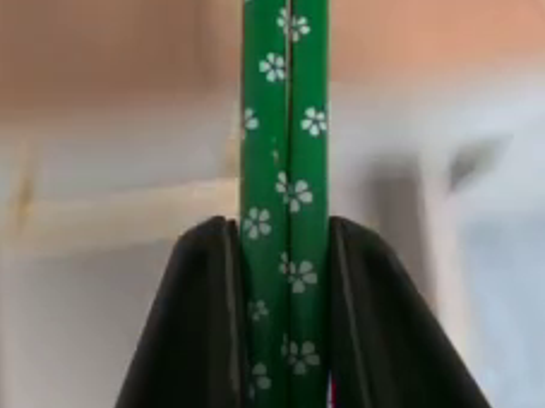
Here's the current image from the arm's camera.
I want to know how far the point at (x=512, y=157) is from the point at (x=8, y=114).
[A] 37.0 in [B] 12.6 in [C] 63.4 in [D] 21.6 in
B
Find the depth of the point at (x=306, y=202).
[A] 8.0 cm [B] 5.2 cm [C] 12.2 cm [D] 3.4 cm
C
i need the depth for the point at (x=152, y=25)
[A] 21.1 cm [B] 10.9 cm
A
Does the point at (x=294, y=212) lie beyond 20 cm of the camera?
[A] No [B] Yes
A
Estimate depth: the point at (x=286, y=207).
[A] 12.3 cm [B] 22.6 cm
A
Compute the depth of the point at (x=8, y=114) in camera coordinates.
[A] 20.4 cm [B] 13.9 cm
A
